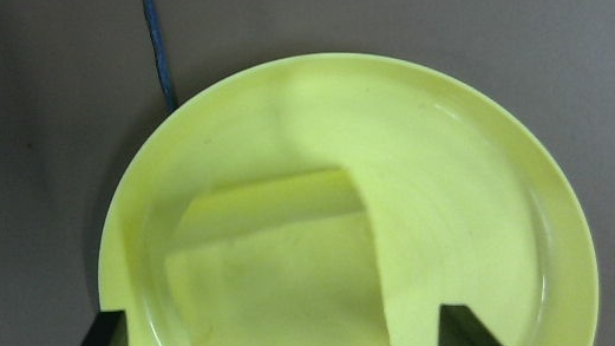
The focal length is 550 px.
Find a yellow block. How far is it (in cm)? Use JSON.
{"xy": [279, 295], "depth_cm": 17.6}
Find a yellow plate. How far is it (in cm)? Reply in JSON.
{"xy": [503, 154], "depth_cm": 20.5}
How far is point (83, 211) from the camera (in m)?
0.243
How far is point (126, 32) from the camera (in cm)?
22.8
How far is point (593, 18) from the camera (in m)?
0.202
